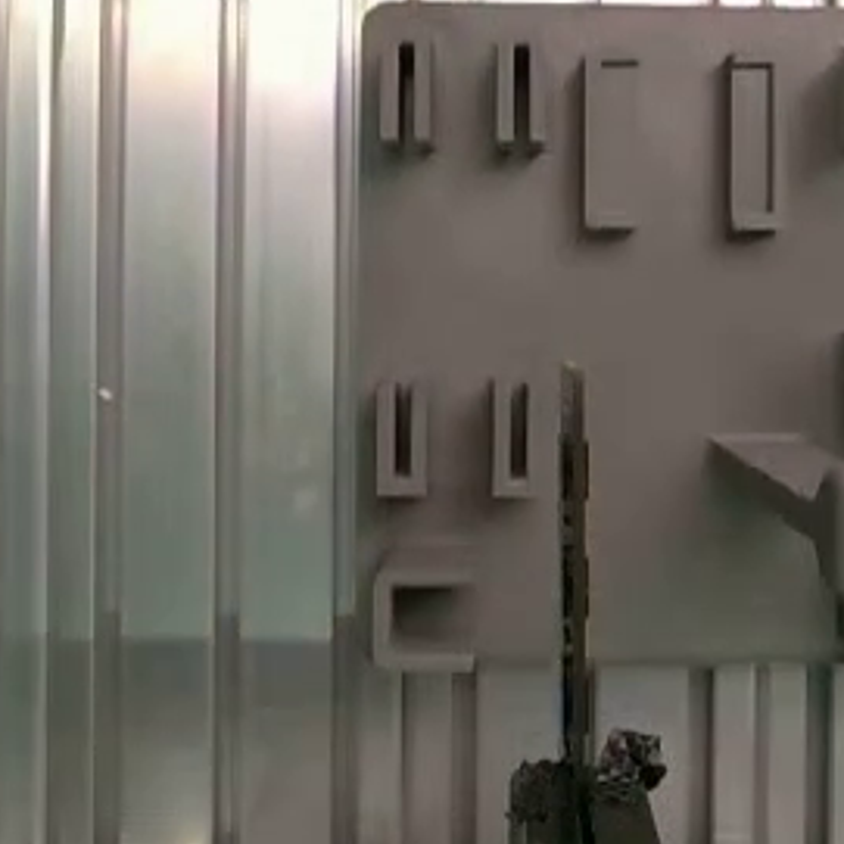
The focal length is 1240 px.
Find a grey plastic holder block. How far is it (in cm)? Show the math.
Location: (692, 238)
Edges: (669, 662), (678, 11)
Span in pixels = √((678 - 669)² + (662 - 11)²) = 651 px
True span ≈ 21.5 cm
Distance from the camera = focal length × true span / span in pixels = 1240 × 21.5 / 651 = 41.0 cm
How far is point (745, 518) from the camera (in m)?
0.407
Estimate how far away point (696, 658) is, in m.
0.408
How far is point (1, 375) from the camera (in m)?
0.409
